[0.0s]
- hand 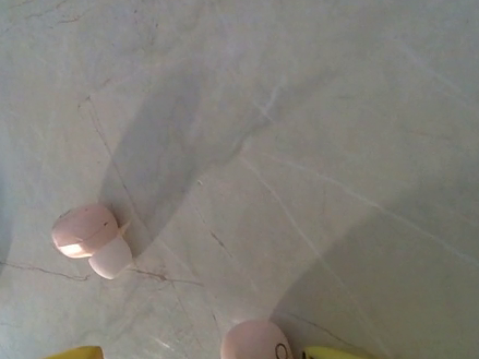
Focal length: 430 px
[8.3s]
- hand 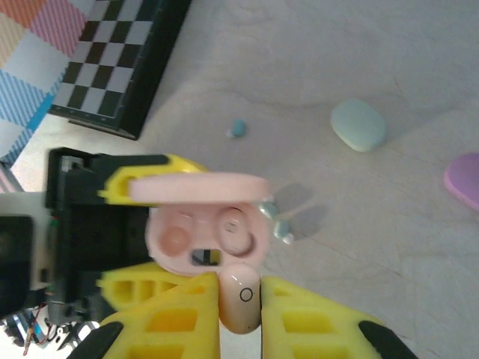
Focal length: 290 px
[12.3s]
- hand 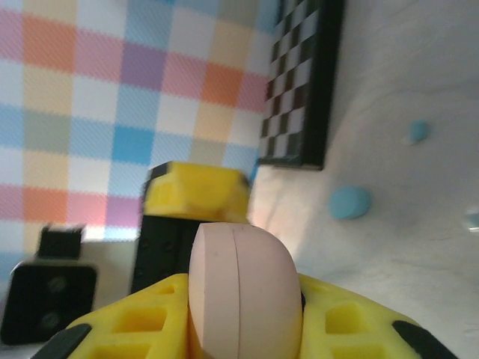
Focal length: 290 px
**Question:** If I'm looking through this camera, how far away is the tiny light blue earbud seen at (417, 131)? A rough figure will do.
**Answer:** Close to 31 centimetres.

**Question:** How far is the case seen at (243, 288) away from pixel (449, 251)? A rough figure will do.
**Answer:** It comes to 29 centimetres.

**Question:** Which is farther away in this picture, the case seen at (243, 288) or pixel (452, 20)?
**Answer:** Pixel (452, 20) is more distant.

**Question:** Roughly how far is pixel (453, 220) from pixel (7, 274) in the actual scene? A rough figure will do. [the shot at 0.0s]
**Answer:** It's about 17 centimetres.

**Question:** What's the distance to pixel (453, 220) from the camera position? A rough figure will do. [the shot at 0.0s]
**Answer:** I'd estimate 8 centimetres.

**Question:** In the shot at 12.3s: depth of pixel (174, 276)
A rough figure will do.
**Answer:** The camera is 9 centimetres from pixel (174, 276).

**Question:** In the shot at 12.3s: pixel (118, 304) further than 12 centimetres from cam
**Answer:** No.

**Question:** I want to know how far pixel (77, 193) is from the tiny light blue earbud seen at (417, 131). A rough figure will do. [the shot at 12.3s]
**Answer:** roughly 68 centimetres

